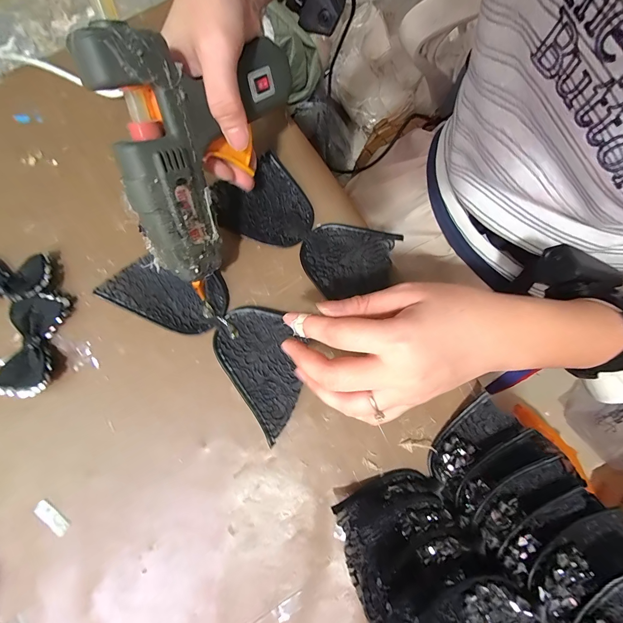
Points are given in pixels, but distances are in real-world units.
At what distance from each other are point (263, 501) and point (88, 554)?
15.3cm

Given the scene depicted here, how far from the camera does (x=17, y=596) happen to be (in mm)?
257

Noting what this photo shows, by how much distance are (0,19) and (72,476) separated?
1.713ft

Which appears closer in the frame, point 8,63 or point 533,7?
point 533,7

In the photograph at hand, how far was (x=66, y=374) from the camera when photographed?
291mm

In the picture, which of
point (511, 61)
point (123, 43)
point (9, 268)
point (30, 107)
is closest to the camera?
point (123, 43)

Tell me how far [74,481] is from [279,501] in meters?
0.18

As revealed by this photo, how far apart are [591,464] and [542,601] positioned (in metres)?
1.04

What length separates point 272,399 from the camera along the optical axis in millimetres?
278

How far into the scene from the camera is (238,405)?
0.926 ft

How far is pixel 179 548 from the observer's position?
0.863ft

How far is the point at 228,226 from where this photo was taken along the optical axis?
1.009 feet

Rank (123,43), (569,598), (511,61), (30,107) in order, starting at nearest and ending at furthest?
(123,43)
(569,598)
(511,61)
(30,107)

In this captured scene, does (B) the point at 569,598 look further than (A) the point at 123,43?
Yes

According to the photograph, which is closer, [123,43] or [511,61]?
[123,43]

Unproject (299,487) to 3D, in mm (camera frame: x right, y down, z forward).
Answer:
(-11, 155, 270)

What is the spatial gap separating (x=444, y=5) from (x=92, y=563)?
73.2 centimetres

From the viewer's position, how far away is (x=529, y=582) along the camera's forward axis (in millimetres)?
213

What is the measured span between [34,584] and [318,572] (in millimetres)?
239

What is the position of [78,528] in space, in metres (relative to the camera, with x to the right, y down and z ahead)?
(-0.200, 0.186, 0.265)

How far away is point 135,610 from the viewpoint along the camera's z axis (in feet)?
0.84

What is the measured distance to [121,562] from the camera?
0.26m

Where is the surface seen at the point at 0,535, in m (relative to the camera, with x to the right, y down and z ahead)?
(-0.267, 0.193, 0.264)
